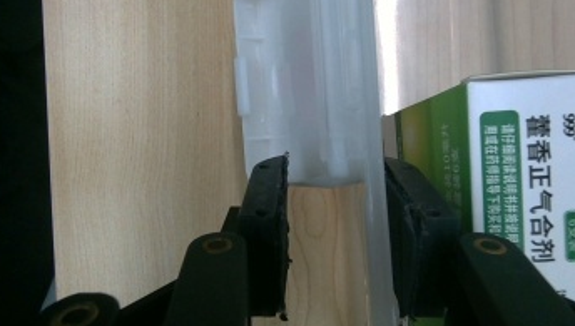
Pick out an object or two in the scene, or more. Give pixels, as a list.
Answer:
- frosted latch [308, 81]

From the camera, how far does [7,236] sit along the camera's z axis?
0.250 m

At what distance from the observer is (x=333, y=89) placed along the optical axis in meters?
0.084

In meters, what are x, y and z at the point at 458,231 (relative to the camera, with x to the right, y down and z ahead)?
(0.034, 0.014, 0.071)

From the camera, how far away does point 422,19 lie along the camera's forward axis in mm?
173

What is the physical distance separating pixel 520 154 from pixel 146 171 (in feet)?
0.523

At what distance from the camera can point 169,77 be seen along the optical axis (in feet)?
0.590

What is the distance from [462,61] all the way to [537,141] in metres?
0.107

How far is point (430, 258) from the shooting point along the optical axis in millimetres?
73

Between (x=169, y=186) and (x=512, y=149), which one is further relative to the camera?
(x=169, y=186)

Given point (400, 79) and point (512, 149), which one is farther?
point (400, 79)

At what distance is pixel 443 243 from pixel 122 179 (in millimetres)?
158

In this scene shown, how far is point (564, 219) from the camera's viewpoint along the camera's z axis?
0.080 m

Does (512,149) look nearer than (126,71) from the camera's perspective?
Yes

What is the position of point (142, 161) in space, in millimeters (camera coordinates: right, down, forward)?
(-71, -1, 182)

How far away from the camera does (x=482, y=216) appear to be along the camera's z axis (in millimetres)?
80

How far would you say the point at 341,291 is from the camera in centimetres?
17.9

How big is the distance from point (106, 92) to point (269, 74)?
4.50 inches
